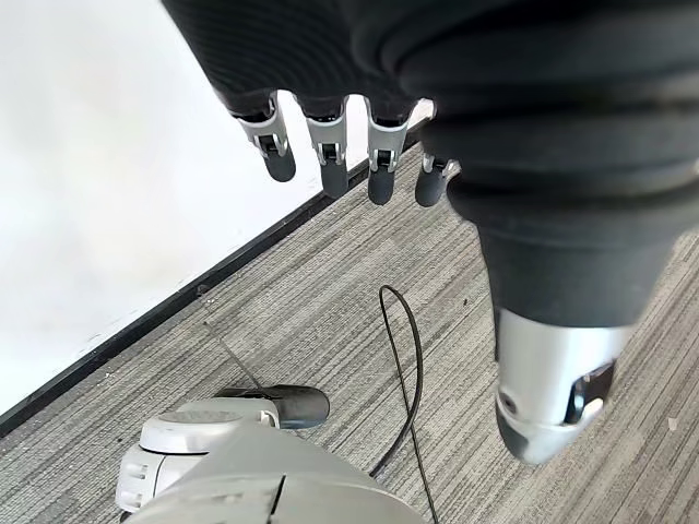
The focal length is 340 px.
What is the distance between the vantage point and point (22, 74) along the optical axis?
0.225 metres

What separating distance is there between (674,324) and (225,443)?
910mm

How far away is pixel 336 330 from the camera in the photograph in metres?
0.576

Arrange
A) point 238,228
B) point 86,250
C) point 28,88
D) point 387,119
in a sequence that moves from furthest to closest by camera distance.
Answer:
point 238,228 → point 86,250 → point 28,88 → point 387,119

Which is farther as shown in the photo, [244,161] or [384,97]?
[244,161]

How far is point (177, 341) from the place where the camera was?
20.43 inches

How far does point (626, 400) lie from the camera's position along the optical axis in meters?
0.650

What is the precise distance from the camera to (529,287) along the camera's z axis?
0.057 m

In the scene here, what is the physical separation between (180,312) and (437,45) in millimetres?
564

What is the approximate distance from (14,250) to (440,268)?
57.2 cm

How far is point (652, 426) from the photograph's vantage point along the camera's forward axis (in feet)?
2.144

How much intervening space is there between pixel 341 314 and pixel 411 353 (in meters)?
0.139

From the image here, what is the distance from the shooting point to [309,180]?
0.566 meters

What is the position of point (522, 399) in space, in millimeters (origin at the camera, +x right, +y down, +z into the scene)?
(35, 25, 73)

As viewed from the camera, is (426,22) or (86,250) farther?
(86,250)

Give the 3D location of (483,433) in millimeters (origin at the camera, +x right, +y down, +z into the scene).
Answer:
(215, 262, 584)

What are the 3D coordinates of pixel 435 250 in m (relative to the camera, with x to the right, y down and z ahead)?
(0.147, -0.057, 0.643)

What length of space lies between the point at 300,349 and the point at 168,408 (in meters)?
0.206

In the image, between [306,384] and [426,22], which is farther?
[306,384]

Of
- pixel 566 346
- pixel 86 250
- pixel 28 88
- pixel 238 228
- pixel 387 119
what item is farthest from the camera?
pixel 238 228

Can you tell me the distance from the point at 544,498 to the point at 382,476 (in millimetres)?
288

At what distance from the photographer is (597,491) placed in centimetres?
60.2

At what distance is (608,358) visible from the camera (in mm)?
64
